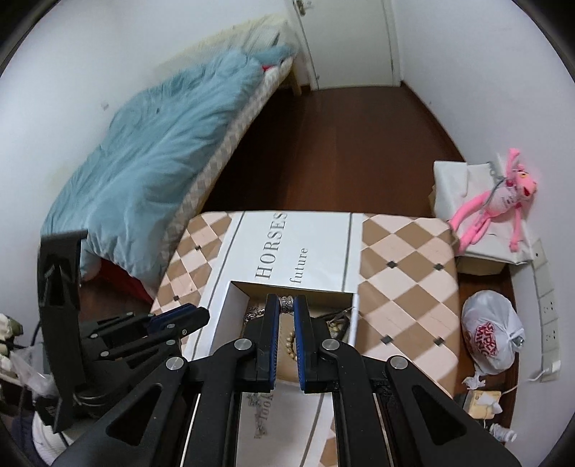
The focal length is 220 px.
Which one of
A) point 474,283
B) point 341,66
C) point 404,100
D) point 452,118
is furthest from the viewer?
point 341,66

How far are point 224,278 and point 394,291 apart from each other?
0.954 feet

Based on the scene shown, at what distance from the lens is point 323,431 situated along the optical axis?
21.8 cm

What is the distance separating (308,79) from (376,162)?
4.583 ft

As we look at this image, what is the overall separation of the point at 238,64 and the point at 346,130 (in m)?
0.828

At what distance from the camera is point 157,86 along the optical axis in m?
1.367

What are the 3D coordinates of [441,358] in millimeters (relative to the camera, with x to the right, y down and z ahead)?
(218, 161, 224)

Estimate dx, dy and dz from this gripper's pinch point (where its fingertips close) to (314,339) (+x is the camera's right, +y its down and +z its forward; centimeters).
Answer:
(1.0, 0.1, -4.7)

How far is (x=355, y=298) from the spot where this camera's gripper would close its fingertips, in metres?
0.143

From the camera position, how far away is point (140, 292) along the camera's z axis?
1.819 ft

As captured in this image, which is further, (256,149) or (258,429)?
(256,149)

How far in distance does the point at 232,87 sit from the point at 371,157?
2.649 feet

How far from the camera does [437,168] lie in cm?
69.8

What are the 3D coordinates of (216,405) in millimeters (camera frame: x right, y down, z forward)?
(-19, 43, 46)

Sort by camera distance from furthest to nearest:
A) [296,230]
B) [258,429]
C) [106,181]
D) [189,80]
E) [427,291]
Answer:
[189,80], [106,181], [296,230], [427,291], [258,429]

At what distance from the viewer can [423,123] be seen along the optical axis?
1.181 meters

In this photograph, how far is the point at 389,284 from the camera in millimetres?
309

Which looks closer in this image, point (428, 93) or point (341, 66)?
point (428, 93)

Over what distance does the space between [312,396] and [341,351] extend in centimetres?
24.9

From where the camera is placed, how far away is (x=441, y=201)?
654mm

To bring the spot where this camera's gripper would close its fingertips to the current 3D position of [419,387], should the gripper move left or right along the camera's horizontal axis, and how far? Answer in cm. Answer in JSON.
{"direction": "right", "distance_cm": 3.9}

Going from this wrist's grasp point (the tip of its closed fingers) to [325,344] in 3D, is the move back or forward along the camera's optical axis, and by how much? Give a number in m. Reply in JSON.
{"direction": "back", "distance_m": 0.053}

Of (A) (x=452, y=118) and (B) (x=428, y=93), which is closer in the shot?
(A) (x=452, y=118)

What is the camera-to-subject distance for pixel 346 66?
60.87 inches

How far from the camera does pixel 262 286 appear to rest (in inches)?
11.67

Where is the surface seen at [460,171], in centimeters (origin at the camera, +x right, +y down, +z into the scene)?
(68.6, -28.7, 63.3)

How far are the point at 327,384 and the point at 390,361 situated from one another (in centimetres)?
2.3
